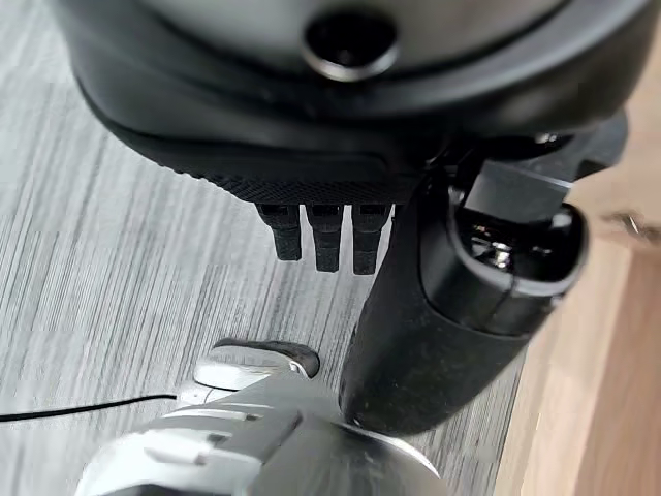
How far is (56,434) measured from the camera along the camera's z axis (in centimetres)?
54.7

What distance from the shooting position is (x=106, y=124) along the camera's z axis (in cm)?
5.8

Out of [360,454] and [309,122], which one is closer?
[309,122]

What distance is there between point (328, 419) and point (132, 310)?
515 millimetres

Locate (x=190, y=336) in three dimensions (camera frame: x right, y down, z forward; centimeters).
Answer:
(-26.7, 13.1, 53.5)

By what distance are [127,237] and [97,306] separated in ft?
0.438

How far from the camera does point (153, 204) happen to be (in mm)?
512

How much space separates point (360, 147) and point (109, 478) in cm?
22.6

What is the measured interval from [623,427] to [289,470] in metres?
0.585

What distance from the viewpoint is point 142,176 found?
50.8cm

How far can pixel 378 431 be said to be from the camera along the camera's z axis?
0.095 metres

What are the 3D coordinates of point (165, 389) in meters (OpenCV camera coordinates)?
(-0.315, 0.225, 0.544)

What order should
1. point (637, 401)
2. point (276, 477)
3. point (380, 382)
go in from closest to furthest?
point (380, 382) < point (276, 477) < point (637, 401)

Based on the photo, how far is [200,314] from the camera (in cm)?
53.1

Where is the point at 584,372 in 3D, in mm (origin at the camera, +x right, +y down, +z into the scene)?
(388, 182, 506)

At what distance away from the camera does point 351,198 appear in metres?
0.083

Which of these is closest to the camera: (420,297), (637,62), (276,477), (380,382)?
(637,62)

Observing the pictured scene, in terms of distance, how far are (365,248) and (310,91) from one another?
0.103 metres

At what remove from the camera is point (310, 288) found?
0.522 meters

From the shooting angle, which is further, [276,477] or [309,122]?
[276,477]

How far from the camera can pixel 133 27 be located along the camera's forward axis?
0.138ft

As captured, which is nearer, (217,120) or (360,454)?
(217,120)

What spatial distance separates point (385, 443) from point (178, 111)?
17.1cm
